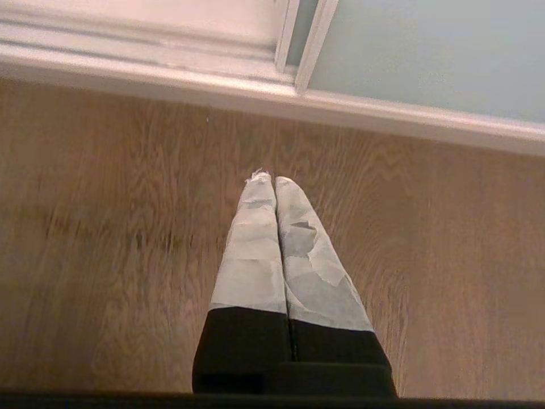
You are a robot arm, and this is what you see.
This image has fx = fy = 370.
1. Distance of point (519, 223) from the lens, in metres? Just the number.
0.720
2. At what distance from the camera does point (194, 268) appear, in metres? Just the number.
0.630
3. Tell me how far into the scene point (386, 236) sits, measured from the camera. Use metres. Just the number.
0.683
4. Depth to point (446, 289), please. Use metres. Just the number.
0.676
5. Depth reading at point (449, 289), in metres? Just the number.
0.676
